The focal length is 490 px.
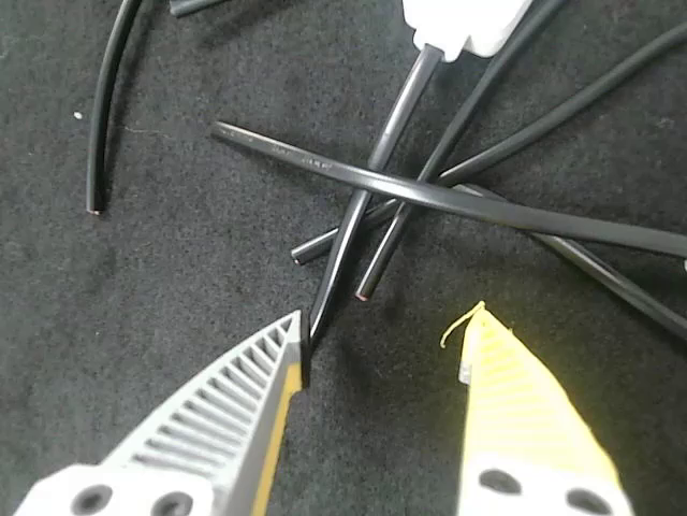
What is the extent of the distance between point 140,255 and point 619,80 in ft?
0.45

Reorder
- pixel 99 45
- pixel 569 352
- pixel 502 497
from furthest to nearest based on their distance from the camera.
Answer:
pixel 99 45
pixel 569 352
pixel 502 497

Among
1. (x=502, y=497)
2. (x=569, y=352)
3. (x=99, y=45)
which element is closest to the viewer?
(x=502, y=497)

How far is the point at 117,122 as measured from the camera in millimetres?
146

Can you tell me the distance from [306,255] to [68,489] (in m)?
0.08

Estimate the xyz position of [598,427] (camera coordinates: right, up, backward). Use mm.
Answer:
(65, -43, -119)

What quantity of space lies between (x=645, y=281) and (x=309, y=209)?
86 millimetres

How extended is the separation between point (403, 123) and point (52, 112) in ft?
0.36

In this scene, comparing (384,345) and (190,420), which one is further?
(384,345)

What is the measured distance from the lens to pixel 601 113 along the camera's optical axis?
0.12 metres

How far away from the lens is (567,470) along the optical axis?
0.08m

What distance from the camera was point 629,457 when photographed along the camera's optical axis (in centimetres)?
11.8

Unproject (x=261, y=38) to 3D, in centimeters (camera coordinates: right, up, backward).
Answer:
(-2.0, 6.1, -14.0)

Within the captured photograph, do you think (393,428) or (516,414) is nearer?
(516,414)

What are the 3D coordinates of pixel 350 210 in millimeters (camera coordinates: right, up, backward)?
(5, 11, -123)

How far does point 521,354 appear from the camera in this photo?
10.7 centimetres

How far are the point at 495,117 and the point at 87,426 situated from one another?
5.65 inches

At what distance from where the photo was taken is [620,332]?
11.9 centimetres

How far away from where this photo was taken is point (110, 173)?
0.479 feet

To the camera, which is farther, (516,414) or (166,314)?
(166,314)

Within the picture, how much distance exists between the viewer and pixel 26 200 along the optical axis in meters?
0.15

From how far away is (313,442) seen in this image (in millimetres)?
131
